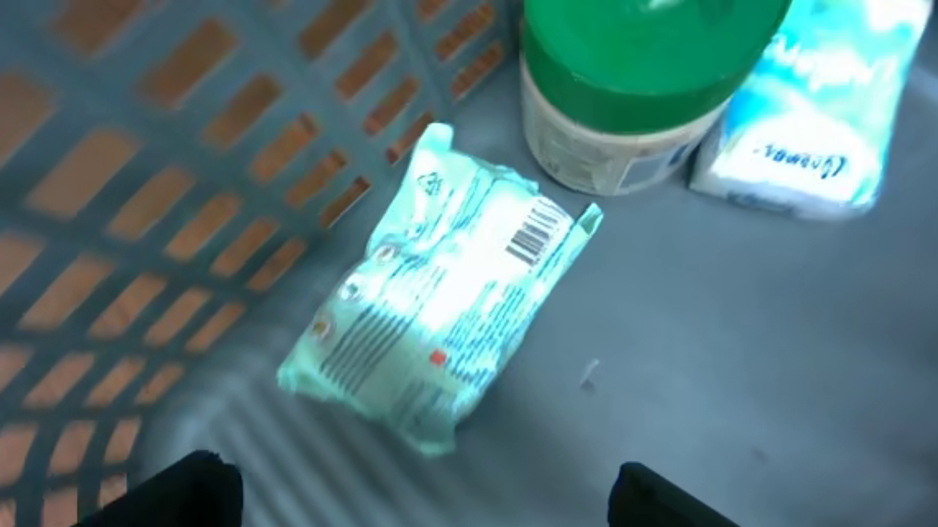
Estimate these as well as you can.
1. Quick one: depth of the mint-green packet? Tell me briefly.
Around 19.8 cm.
2. Please give the horizontal and the vertical move that line up the jaws with the green-lidded jar. Answer in a sentence.
The offset is 5.9 cm to the right and 6.1 cm up.
3. Please estimate how far the green-lidded jar lies ahead of the gripper tips along its pointing axis. Tell me briefly.
The green-lidded jar: 7.9 cm.
4. What's the planar correction from the current tool axis to the barcode? Tell me briefly.
Roughly 4.2 cm to the right and 0.3 cm up.
5. What's the sideways correction so the jaws line up with the mint-green packet? Tell me briefly.
For the mint-green packet: 0.9 cm to the right.
6. Robot, how far up or down in your own frame do you need to shift to line up with the blue-white tissue pack? Answer in a sentence.
Go 4.7 cm up.
7. How far apart sideways are the gripper tips and the blue-white tissue pack, and in what direction? Reply in plain English.
Roughly 13.0 cm to the right for the blue-white tissue pack.
